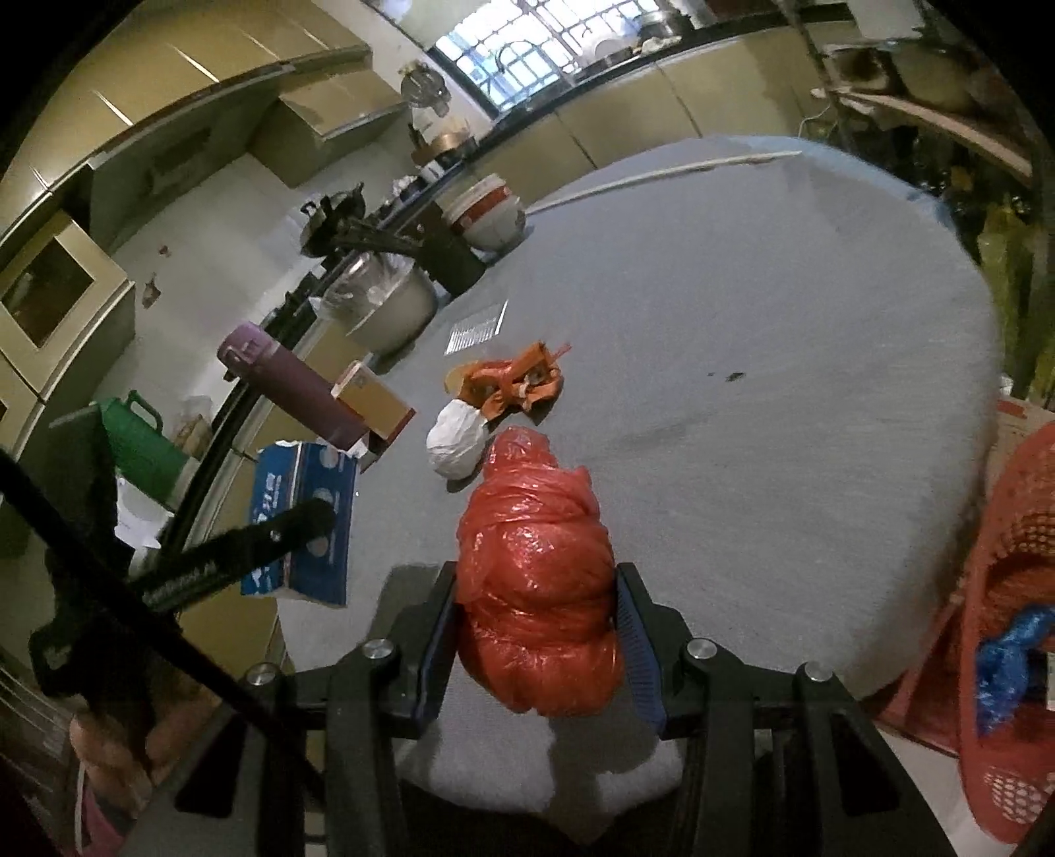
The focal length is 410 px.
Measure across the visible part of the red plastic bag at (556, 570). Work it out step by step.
True size ≈ 4.2 cm
Opposite edges: (456, 579), (615, 566)
Size in pixels = sqrt((615 - 456)^2 + (579 - 566)^2) = 160 px
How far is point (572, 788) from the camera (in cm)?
13.0
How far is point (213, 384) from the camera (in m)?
0.986
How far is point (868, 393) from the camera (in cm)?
13.6
